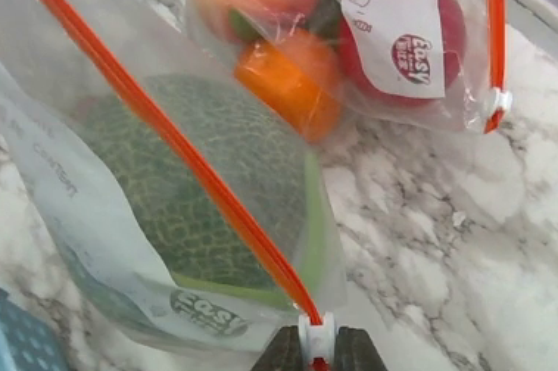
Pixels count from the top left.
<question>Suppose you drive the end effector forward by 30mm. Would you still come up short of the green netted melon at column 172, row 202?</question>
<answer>yes</answer>
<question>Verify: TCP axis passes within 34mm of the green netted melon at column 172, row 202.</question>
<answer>no</answer>
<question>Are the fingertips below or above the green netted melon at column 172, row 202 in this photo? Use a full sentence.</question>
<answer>The fingertips appear below the green netted melon at column 172, row 202 in the photo.</answer>
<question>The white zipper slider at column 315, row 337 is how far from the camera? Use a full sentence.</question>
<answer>The distance from the camera to the white zipper slider at column 315, row 337 is 146mm.</answer>
